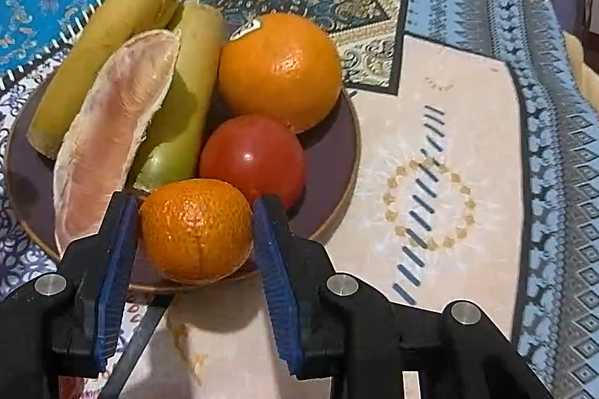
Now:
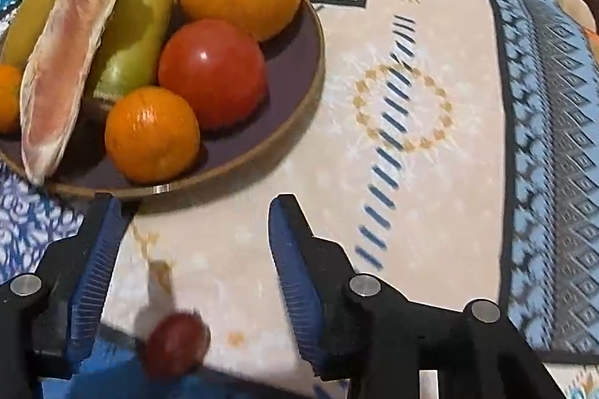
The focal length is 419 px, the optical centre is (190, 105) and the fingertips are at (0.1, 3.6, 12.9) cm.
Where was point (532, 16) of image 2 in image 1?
[554, 105]
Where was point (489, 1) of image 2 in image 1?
[515, 90]
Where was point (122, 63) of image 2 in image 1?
[164, 155]
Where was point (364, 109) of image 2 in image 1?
[393, 206]
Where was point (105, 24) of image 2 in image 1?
[152, 117]
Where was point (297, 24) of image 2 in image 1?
[334, 115]
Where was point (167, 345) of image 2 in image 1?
out of view
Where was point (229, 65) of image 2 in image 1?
[271, 165]
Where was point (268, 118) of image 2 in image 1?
[304, 215]
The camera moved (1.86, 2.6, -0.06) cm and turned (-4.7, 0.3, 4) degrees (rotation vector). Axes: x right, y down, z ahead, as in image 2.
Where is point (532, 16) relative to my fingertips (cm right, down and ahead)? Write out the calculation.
In image 1: (554, 105)
Lens distortion: too large to triangulate
Depth by eye ≈ 21.0 cm
Right of the camera ≈ 23.3 cm
Down from the camera ≈ -6.1 cm
From the fingertips = (right, down, depth) − fingertips = (23.3, -6.1, 21.0) − (0.1, 3.6, 12.9) = (23.2, -9.7, 8.1) cm
If I closed now, would that point be between the fingertips? no
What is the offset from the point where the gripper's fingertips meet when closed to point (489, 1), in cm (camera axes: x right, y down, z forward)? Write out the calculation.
In image 1: (515, 90)
Lens distortion: too large to triangulate
Depth by eye ≈ 22.5 cm
Right of the camera ≈ 20.3 cm
Down from the camera ≈ -7.1 cm
From the fingertips = (right, down, depth) − fingertips = (20.3, -7.1, 22.5) − (0.1, 3.6, 12.9) = (20.2, -10.7, 9.6) cm
If I closed now, would that point be between the fingertips? no
